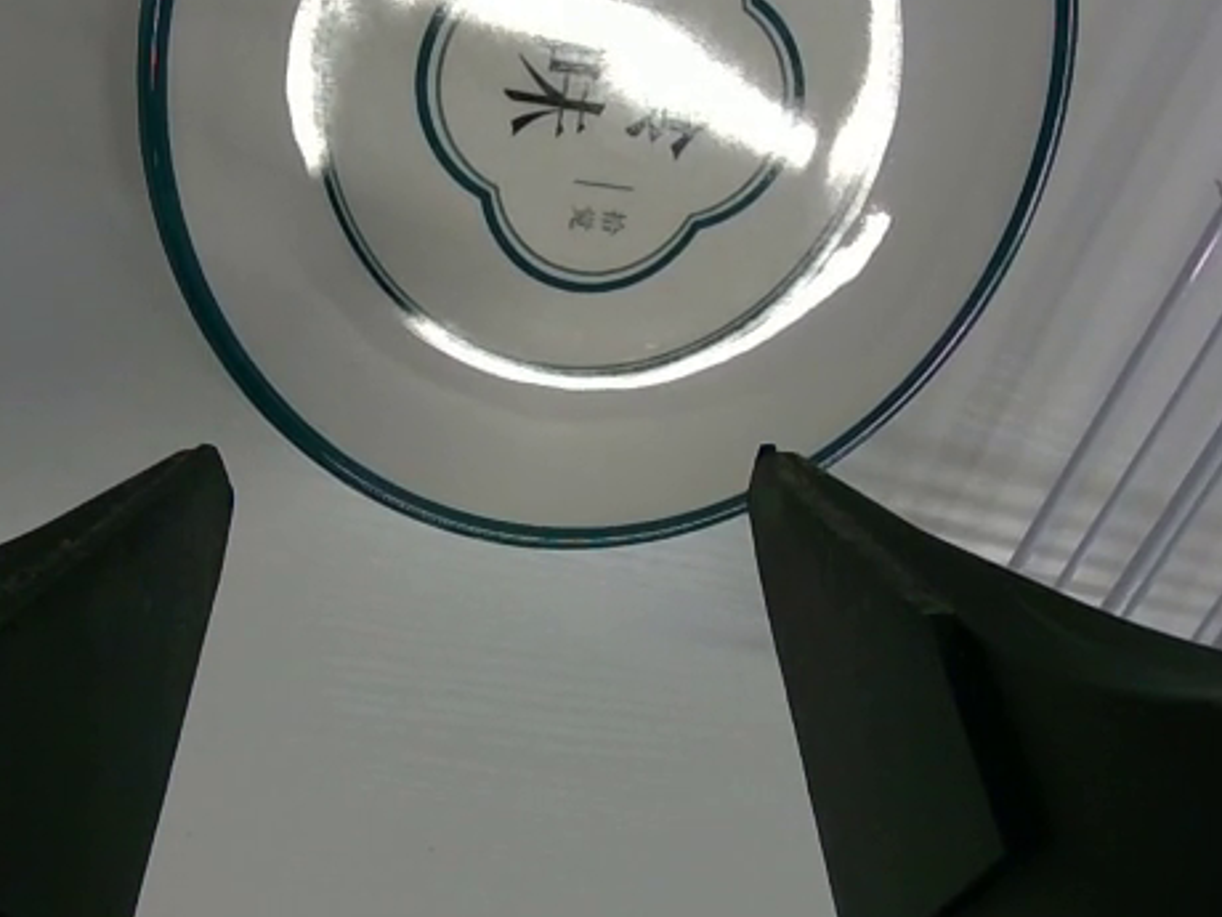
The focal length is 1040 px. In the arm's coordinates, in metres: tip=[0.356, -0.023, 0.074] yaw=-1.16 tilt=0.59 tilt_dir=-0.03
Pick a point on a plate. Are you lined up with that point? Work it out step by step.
Plate: at (607, 59)
Going straight down, the gripper lands at: (404, 331)
Offset right in the picture ≈ 0.041 m
Offset up in the picture ≈ 0.051 m
Picture right, in the arm's axes = (cos(yaw), sin(yaw)) = (cos(-1.16), sin(-1.16)) = (0.399, -0.917)
Picture up, in the arm's axes = (-sin(yaw), cos(yaw)) = (0.917, 0.399)
Move = offset right × picture right + offset up × picture up = 0.041 × (0.399, -0.917) + 0.051 × (0.917, 0.399) = (0.063, -0.017) m
Goal = tip + move = (0.356, -0.023) + (0.063, -0.017) = (0.419, -0.040) m
Distance to move = √(0.063² + (-0.017)²) = 0.065 m
Lined up (within 0.02 m)? 0.065 ≥ 0.02, so no
